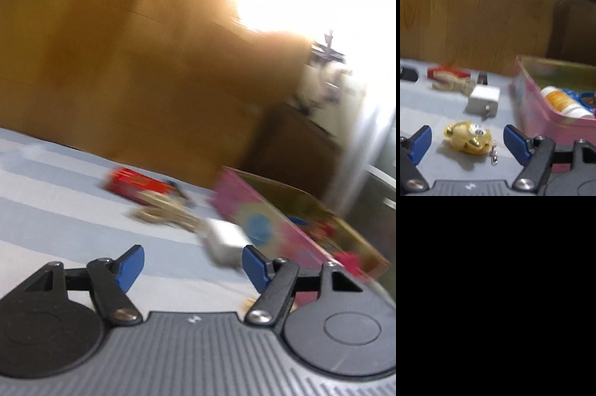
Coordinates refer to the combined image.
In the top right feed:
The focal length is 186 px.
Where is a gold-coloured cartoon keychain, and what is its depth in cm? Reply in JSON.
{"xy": [469, 137], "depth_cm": 19.1}
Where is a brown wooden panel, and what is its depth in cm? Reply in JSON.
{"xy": [466, 2], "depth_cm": 48.7}
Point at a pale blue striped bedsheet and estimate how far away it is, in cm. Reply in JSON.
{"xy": [421, 114], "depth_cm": 27.2}
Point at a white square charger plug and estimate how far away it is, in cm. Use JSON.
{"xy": [484, 101], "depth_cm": 28.5}
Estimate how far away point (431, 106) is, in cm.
29.5
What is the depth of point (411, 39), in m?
0.56
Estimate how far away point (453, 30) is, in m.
0.53
